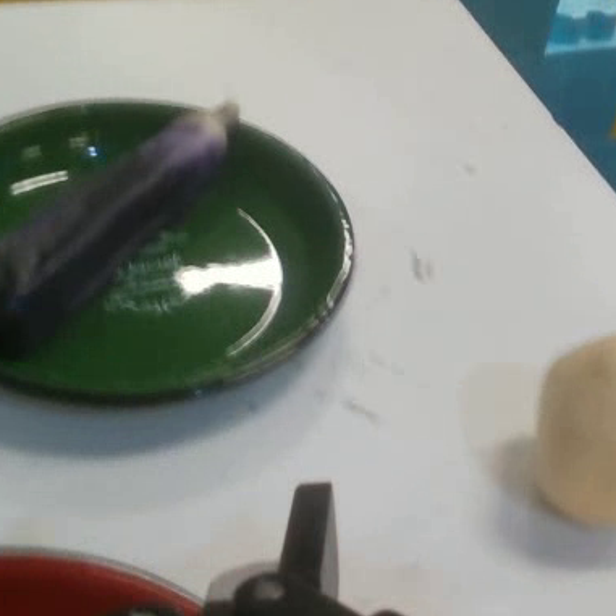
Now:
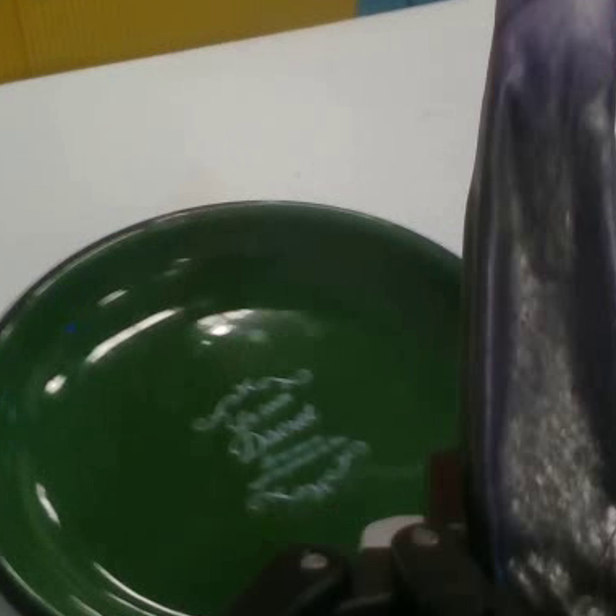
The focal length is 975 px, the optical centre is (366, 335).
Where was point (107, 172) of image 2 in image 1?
[74, 77]
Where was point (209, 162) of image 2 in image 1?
[156, 80]
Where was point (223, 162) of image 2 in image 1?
[167, 81]
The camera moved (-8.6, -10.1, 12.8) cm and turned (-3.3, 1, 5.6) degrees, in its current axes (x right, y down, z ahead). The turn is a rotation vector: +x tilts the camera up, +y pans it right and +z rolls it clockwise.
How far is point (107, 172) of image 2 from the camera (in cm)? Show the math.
In image 1: (74, 77)
Lens distortion: small
Without the rotation = (74, 77) rotated by (3.3, -1, -5.6) degrees = (23, 46)
Disparity in y = 46 − 172 = -126 px
Pixels from centre = 46 − 335 = -289 px
Depth = (focal length × move down − pixels from centre × move ahead) ÷ disparity = (975 × (-10.1) − (-289) × 12.8) ÷ (-126) = (-9847.5 − (-3699.2)) ÷ (-126) = -6148.3 ÷ (-126) = 48.8 cm
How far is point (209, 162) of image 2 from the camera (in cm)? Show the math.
In image 1: (156, 80)
Lens distortion: small
Without the rotation = (156, 80) rotated by (3.3, -1, -5.6) degrees = (107, 41)
Disparity in y = 41 − 162 = -121 px
Pixels from centre = 41 − 335 = -294 px
Depth = (focal length × move down − pixels from centre × move ahead) ÷ disparity = (975 × (-10.1) − (-294) × 12.8) ÷ (-121) = (-9847.5 − (-3763.2)) ÷ (-121) = -6084.3 ÷ (-121) = 50.3 cm
